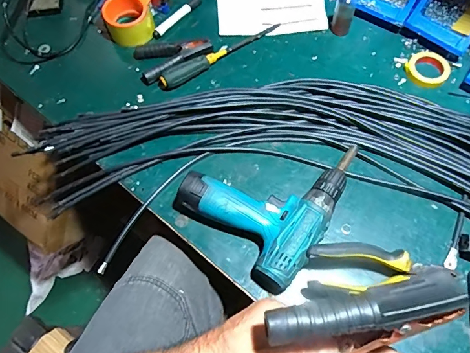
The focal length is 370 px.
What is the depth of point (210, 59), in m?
0.658
